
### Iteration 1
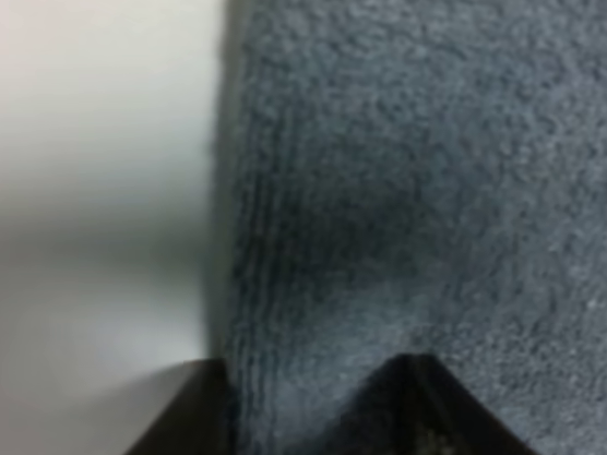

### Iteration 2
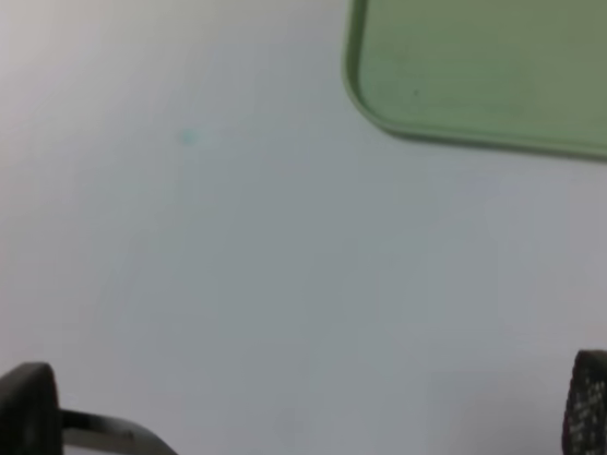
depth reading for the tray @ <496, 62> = 34.0 centimetres
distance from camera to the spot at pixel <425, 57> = 34.1 centimetres
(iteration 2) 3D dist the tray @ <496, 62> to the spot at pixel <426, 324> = 13.8 centimetres
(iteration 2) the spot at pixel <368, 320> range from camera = 35.1 centimetres
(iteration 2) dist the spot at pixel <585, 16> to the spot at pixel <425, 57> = 8.1 centimetres
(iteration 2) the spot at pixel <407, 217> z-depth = 34.9 centimetres
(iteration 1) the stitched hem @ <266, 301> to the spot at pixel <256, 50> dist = 3.5 centimetres
